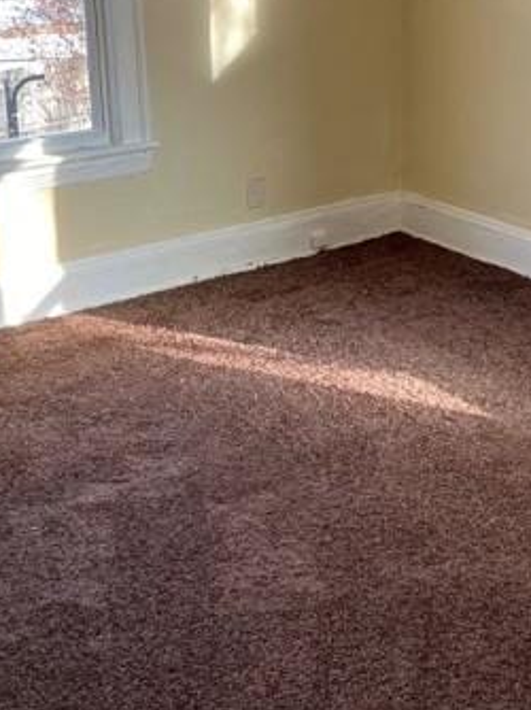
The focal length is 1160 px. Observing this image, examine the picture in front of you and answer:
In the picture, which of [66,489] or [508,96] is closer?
[66,489]

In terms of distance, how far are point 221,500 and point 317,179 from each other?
6.00 feet

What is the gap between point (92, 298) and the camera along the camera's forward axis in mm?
3960

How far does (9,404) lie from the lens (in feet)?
10.9

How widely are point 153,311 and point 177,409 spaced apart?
71 centimetres

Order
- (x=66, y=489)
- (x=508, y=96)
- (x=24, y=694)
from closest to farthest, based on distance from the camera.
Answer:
(x=24, y=694) → (x=66, y=489) → (x=508, y=96)

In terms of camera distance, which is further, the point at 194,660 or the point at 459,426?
the point at 459,426

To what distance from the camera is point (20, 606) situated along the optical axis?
2513 millimetres

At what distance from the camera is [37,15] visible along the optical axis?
3.61 m

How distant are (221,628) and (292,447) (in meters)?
0.72

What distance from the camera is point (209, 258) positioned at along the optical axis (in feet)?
13.6

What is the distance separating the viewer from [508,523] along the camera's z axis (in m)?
2.67

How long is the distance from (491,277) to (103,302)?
1354 millimetres

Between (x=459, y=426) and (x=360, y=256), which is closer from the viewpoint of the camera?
(x=459, y=426)

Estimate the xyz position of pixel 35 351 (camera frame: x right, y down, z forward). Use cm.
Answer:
(-70, -2, 364)

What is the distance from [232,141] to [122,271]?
1.97 feet

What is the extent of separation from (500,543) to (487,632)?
0.31m

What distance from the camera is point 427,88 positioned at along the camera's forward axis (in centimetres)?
430

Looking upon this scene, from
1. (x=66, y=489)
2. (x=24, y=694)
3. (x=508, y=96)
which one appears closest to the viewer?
(x=24, y=694)

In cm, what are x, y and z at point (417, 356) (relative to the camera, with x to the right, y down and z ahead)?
(46, 0, 350)

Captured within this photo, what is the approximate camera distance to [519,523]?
267 cm

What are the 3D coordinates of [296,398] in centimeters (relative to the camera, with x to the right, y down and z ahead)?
(9, 12, 328)

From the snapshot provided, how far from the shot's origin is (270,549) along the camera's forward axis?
8.64ft
